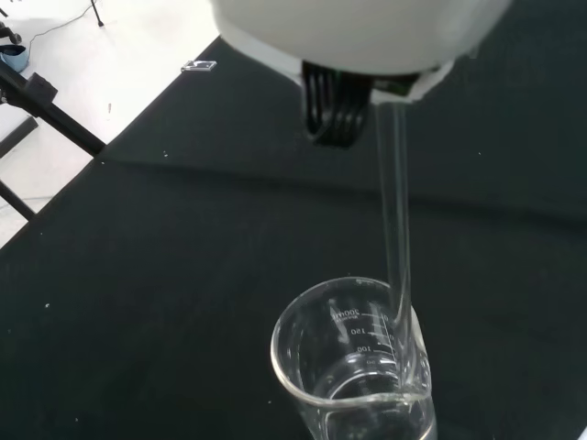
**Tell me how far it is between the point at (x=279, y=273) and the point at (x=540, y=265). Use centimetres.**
17.9 cm

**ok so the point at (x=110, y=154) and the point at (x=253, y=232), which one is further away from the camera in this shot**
the point at (x=110, y=154)

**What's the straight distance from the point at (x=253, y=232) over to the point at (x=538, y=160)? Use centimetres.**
22.8 cm

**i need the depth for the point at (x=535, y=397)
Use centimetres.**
30.5 cm

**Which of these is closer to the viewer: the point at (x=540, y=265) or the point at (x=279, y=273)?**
the point at (x=540, y=265)

